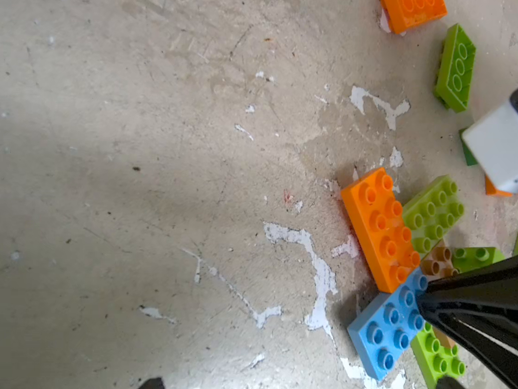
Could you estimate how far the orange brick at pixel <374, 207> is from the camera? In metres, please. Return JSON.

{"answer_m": 0.18}

